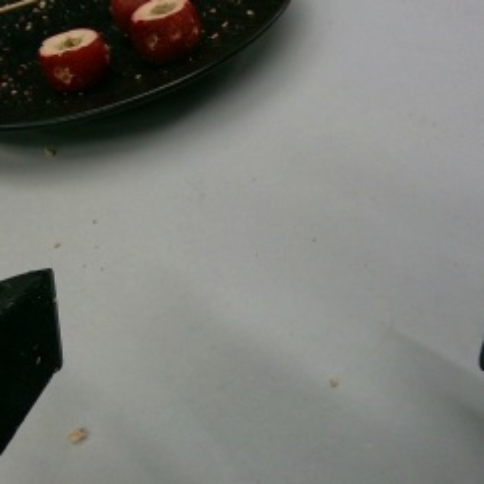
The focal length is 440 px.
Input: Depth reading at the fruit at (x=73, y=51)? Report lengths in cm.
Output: Somewhere near 17.7cm.
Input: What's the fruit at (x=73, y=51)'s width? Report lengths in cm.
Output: Approximately 2.9cm.
